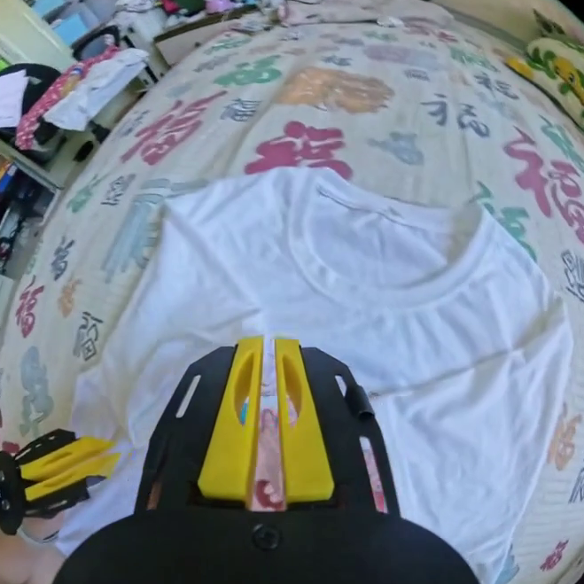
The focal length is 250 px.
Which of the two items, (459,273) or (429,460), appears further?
(459,273)

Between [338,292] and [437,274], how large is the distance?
0.360 ft

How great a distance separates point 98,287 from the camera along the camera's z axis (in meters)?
0.321

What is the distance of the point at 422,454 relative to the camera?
0.613ft

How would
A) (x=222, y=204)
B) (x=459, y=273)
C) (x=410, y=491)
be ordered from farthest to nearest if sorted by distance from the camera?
(x=222, y=204) > (x=459, y=273) > (x=410, y=491)

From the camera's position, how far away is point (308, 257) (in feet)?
0.907

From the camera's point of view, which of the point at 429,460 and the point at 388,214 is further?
the point at 388,214

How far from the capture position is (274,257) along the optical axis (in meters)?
0.283

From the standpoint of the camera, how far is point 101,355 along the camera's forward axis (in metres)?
0.279

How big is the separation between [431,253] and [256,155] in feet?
0.891

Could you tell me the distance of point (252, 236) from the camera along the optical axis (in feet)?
0.980

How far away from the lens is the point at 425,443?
19.0 centimetres

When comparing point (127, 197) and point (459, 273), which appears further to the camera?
point (127, 197)

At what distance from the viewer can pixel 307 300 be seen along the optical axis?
259 millimetres

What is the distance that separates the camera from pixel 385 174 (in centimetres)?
30.6

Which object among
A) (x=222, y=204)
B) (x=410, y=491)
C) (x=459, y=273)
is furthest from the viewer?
(x=222, y=204)

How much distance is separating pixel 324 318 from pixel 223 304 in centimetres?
11.3

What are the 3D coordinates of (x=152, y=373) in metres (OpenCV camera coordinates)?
(-0.168, 0.093, 0.258)

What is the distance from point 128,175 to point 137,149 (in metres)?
0.094

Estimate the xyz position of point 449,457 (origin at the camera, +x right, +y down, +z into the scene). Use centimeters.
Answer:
(16.1, 15.0, 18.0)

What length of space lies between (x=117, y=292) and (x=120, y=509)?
0.318 metres

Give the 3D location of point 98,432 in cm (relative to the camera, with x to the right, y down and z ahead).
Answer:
(-27.2, 18.4, 24.1)

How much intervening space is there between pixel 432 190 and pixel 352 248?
145 mm
